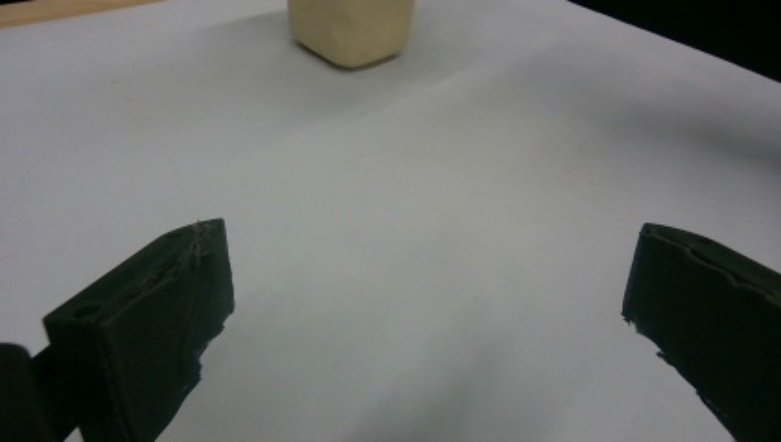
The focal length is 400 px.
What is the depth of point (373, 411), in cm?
14.9
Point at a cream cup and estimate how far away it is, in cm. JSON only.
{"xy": [350, 32], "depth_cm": 29.1}
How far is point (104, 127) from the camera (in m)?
0.234
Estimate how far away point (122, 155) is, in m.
0.221
